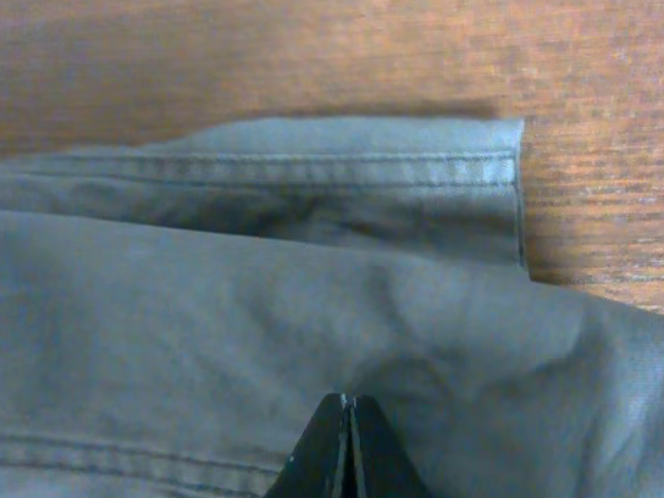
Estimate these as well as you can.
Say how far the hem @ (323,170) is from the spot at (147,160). 57 millimetres.
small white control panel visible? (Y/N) N.
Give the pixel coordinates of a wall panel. I don't see any wall panel in this image.
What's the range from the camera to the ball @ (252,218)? I can't spot any ball.
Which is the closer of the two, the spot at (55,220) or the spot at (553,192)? The spot at (553,192).
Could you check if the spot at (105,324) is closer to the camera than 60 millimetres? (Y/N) N.
